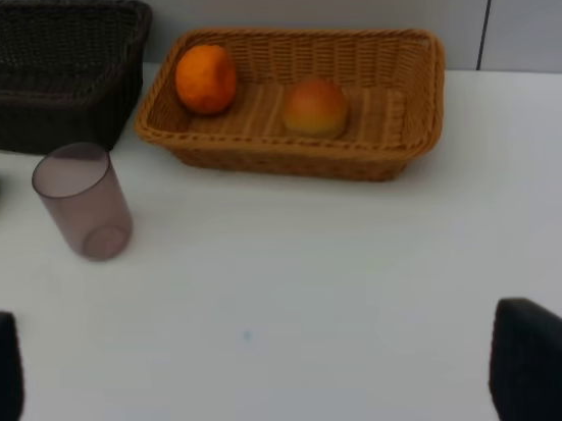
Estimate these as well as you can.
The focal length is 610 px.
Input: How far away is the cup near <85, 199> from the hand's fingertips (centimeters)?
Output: The Euclidean distance from the gripper fingertips to the cup near <85, 199> is 41.8 centimeters.
